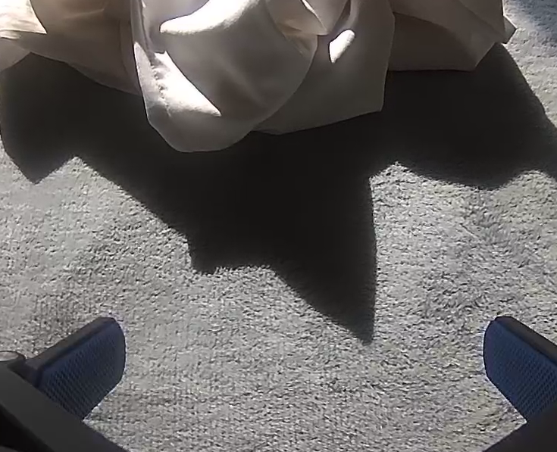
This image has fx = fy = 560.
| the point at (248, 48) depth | 24.4 cm |
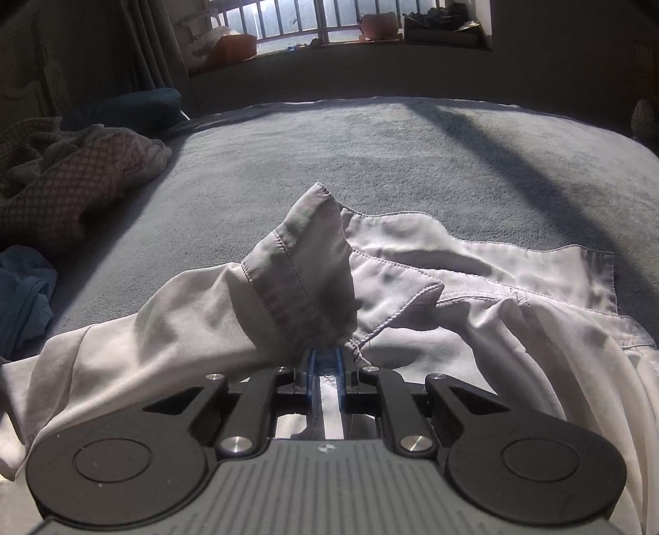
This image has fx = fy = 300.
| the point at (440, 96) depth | 101.6 cm |
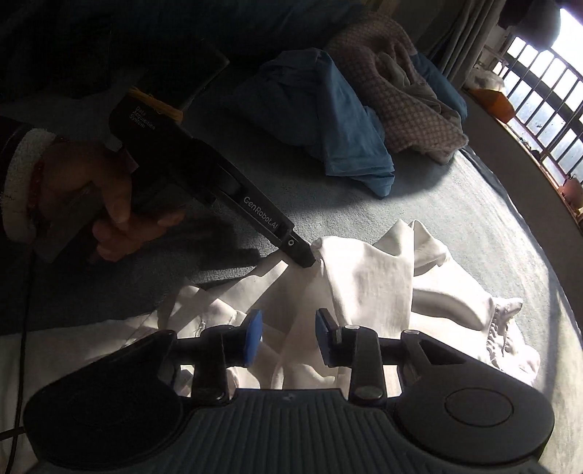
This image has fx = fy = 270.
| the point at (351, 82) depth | 40.8 cm |
